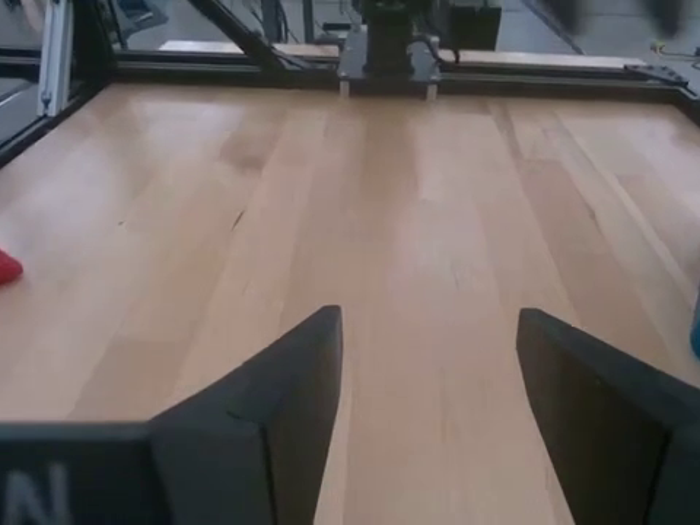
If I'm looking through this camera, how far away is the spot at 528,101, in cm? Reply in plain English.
Estimated at 58.3cm.
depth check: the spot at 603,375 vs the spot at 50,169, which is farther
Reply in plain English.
It would be the spot at 50,169.
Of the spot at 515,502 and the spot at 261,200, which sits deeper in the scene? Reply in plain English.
That's the spot at 261,200.
